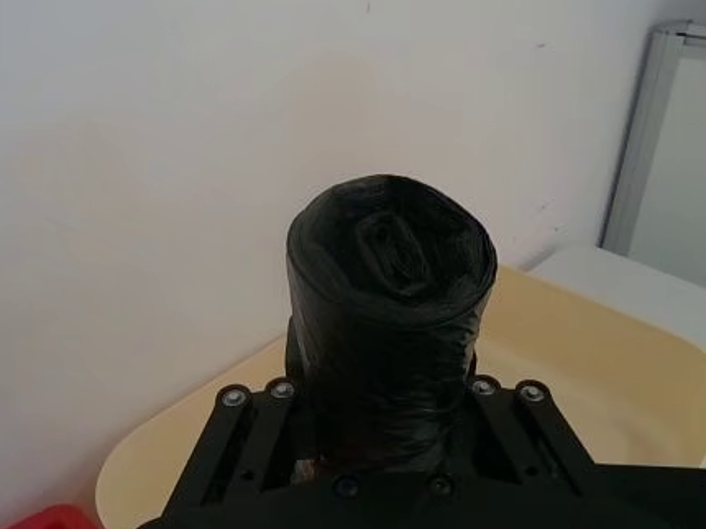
- In terms of distance to the camera, which is greater: the spot at column 421, row 455 or the spot at column 202, row 271?
- The spot at column 202, row 271.
- Report the depth value at the spot at column 383, row 102.
- Around 436 millimeters.
- Report the depth value at the spot at column 340, row 58.
- About 390 millimeters from the camera.
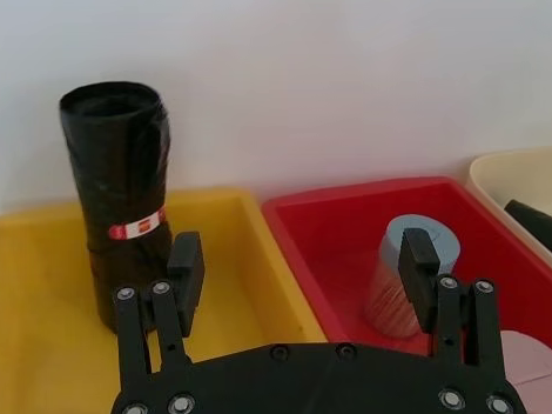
- In terms of distance to the camera, which is greater: the spot at column 296, row 66 or the spot at column 465, row 381?
- The spot at column 296, row 66.
- Report the depth value at the spot at column 512, row 65.
- Around 376 millimeters.
- Report the depth value at the spot at column 327, row 402.
- About 104 millimeters from the camera.
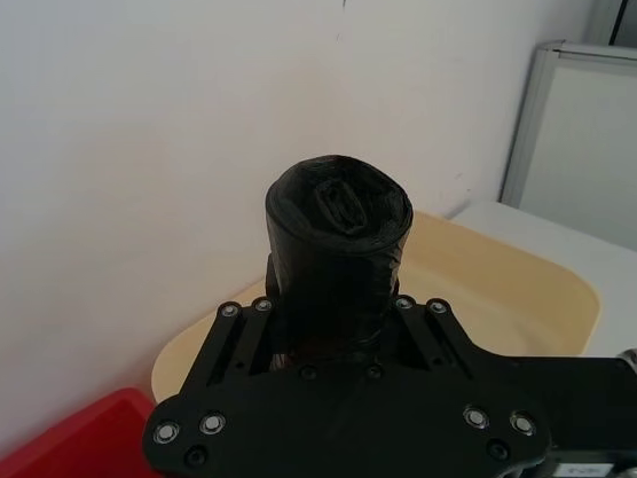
- In terms of distance to the camera, which is greater: the spot at column 565, row 124 or the spot at column 85, row 446?
- The spot at column 565, row 124.
- Report the depth value at the spot at column 128, row 350.
- Around 338 millimeters.
- Report the depth value at the spot at column 117, row 205.
- About 290 millimeters from the camera.
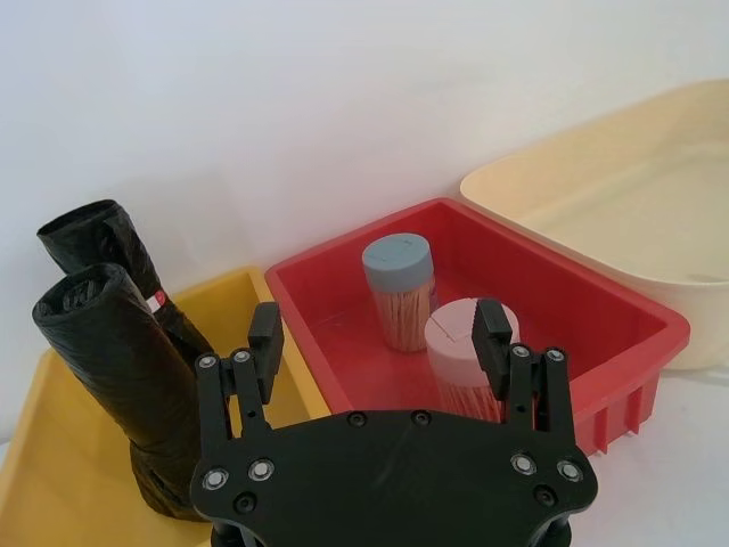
- In terms of distance to the camera, which is greater: the spot at column 678, row 158 or the spot at column 396, row 443?
- The spot at column 678, row 158.
- Report the depth value at the spot at column 562, row 234.
- Around 478 millimeters.
- Report the depth value at the spot at column 468, row 344.
- About 243 millimeters from the camera.
